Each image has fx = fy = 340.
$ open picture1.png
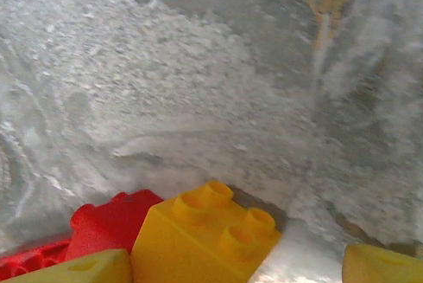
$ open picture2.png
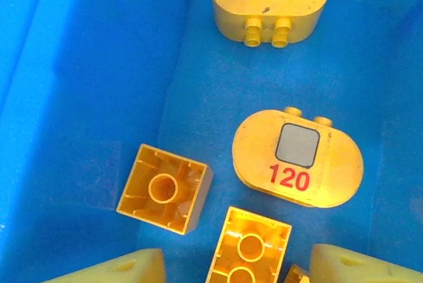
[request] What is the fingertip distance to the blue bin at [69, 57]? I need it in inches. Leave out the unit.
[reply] 3.0
